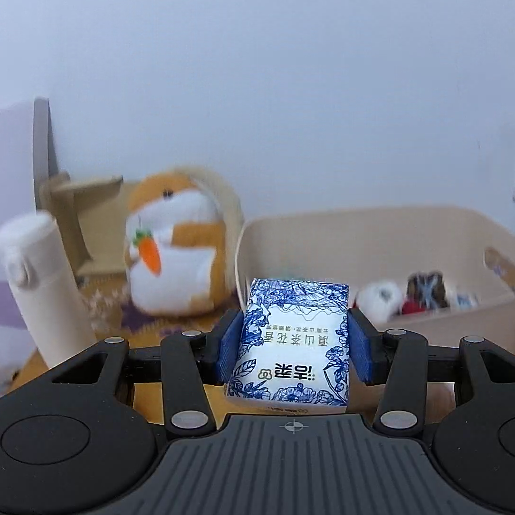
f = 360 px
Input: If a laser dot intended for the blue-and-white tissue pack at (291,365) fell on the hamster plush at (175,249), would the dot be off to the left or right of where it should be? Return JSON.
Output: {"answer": "left"}
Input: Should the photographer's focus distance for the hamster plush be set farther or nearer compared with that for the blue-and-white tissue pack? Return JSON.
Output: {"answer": "farther"}
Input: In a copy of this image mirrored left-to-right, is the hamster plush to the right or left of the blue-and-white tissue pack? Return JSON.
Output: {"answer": "right"}
